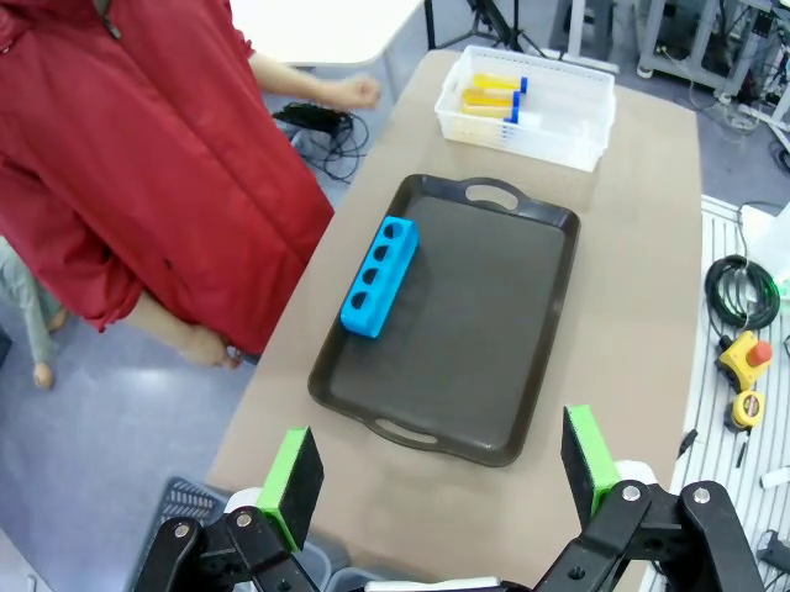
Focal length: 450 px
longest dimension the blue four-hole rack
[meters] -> 0.176
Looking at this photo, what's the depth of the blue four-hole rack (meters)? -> 0.609
